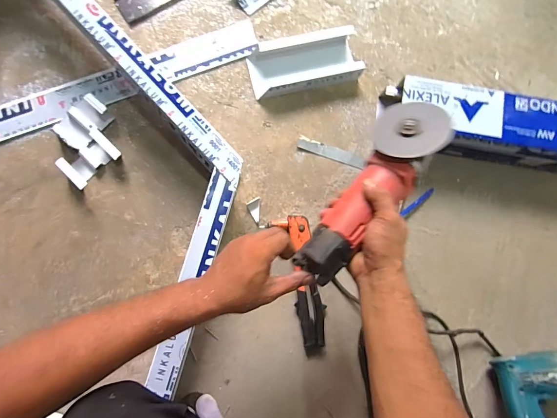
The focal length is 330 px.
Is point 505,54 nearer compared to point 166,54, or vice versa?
point 166,54

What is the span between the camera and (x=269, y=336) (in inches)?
25.13

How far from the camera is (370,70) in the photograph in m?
0.75

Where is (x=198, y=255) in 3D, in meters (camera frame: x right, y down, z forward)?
(-0.136, 0.078, 0.544)

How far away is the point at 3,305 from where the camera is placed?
0.60 m

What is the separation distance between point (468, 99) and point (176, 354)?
0.70m

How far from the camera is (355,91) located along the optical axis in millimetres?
733

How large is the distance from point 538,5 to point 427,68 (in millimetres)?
326

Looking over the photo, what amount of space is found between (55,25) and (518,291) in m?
1.13

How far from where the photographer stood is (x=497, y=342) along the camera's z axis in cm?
68.5

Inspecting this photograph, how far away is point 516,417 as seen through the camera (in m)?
0.60

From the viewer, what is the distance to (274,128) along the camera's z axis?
70.8 centimetres

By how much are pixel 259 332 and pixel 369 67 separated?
0.61 m

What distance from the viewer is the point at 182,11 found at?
72.8cm

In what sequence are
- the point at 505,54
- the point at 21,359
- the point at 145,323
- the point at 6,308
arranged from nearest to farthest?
the point at 21,359 < the point at 145,323 < the point at 6,308 < the point at 505,54

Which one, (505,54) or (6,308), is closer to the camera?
(6,308)

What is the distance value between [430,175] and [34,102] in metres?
0.85

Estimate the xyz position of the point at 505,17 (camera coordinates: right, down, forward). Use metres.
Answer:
(0.523, -0.445, 0.803)

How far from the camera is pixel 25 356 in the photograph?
0.896 ft

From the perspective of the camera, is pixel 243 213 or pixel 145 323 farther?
pixel 243 213

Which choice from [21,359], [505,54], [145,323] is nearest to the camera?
[21,359]

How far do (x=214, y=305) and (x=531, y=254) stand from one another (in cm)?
69.8

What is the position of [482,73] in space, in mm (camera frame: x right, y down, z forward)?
(455, -304, 775)
